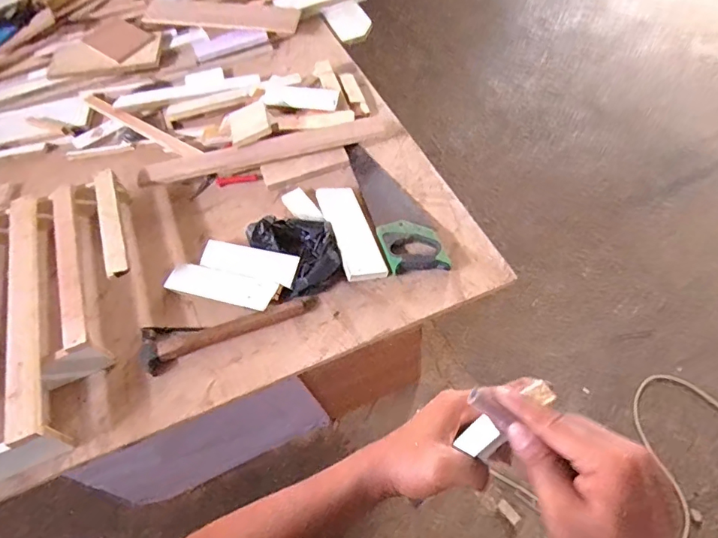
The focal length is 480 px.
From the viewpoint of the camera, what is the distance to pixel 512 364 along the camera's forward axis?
1.585 metres

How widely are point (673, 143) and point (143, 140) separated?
1.922 m

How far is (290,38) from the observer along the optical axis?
139.2cm

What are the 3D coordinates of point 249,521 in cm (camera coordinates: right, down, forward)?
(-8.8, 20.3, 39.0)

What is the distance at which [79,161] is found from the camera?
3.961 feet

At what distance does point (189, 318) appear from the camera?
3.032 ft

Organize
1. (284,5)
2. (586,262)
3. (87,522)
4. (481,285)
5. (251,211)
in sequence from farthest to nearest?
(586,262), (284,5), (87,522), (251,211), (481,285)

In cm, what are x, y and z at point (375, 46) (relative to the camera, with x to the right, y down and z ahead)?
(7.9, -104.4, 228.0)

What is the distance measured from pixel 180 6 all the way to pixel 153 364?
114.5 centimetres

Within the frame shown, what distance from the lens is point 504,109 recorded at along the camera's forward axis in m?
2.114

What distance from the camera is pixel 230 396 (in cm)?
83.3

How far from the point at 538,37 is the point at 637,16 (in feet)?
1.479

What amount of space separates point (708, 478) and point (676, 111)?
1420 millimetres

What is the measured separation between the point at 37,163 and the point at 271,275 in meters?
0.736

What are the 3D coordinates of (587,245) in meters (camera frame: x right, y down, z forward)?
(0.844, -0.087, 1.790)

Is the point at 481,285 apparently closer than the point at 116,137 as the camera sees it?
Yes

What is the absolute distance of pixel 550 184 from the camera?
192.0cm

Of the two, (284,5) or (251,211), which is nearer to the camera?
(251,211)

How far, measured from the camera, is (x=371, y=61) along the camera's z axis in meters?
2.234

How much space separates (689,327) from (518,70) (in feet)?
4.391

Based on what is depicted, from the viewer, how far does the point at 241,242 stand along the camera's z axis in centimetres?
101.8

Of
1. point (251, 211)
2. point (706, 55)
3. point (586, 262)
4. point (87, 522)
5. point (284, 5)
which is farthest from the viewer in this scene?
point (706, 55)

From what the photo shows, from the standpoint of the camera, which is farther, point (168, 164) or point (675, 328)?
point (675, 328)
